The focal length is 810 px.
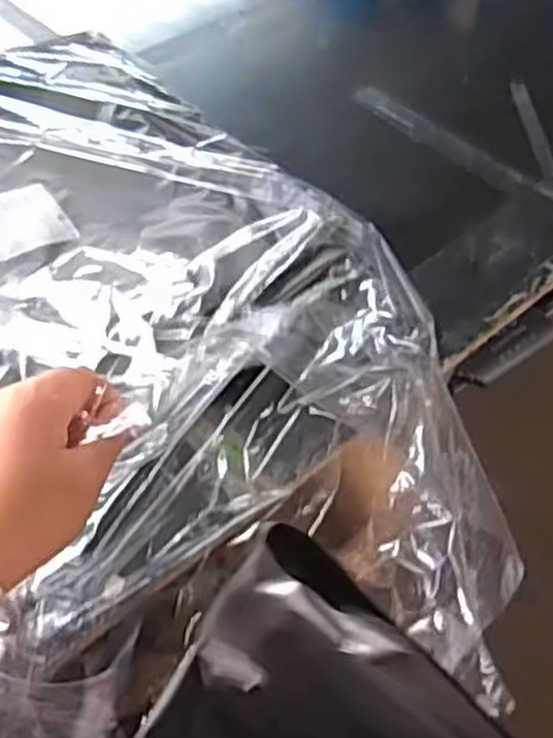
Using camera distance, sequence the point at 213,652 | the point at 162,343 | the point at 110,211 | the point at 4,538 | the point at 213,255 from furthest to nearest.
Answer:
the point at 110,211 → the point at 213,255 → the point at 162,343 → the point at 213,652 → the point at 4,538

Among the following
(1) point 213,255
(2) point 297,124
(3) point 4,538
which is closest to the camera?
(3) point 4,538

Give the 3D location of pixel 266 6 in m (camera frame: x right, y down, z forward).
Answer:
(-0.018, -0.586, 1.298)

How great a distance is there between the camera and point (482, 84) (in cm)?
117.1

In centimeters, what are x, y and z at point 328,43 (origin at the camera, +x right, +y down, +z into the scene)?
(7.6, -49.0, 122.0)

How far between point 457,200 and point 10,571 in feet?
2.647

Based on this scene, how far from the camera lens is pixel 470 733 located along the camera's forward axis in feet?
0.944

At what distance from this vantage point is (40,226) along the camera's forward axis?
82.0cm

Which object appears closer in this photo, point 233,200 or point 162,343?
point 162,343

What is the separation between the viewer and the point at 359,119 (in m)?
1.078

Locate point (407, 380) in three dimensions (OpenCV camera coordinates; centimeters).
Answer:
(11.5, 0.9, 74.0)

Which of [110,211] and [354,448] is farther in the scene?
[110,211]

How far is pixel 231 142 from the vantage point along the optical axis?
909mm

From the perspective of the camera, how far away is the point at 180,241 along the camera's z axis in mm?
823

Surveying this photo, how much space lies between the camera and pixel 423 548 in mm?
697

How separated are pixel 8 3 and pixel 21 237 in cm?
60.8

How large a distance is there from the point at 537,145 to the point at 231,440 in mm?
632

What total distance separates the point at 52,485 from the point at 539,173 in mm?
872

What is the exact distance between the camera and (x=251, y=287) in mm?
637

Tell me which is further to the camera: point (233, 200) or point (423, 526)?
point (233, 200)

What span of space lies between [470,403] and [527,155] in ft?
2.000

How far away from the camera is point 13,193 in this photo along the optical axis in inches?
33.39

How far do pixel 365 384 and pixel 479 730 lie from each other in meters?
0.466
